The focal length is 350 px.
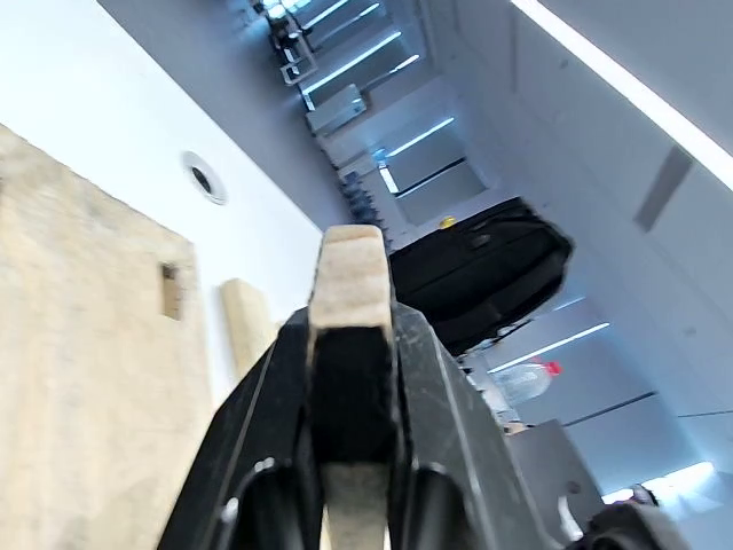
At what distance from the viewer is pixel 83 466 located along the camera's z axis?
0.119m

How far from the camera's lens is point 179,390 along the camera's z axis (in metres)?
0.172

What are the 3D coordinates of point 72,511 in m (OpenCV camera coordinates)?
(-0.094, 0.070, 0.110)

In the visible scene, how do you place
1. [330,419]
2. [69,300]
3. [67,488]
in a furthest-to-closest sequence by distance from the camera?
1. [69,300]
2. [67,488]
3. [330,419]

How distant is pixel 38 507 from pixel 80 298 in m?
0.080

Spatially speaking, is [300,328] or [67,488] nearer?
[300,328]

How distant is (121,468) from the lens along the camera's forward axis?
13.1cm

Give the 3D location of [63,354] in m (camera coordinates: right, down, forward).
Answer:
(-0.114, 0.023, 0.131)

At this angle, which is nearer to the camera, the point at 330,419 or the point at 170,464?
the point at 330,419

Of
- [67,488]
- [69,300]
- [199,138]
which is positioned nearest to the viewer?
[67,488]

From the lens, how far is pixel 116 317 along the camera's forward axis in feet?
0.522

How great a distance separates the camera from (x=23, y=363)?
0.384 ft

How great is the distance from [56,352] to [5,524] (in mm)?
58

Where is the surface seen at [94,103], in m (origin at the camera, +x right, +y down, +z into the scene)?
(-0.195, -0.136, 0.248)

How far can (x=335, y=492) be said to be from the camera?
63 mm

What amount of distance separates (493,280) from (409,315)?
0.702m

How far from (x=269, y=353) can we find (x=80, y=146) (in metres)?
0.245

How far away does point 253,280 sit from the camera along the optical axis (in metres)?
0.347

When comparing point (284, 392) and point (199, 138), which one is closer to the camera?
point (284, 392)

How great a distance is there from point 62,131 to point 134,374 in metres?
0.169

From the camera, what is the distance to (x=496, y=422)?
0.064 metres

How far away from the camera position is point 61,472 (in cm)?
11.3

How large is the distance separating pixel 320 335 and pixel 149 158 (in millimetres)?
303
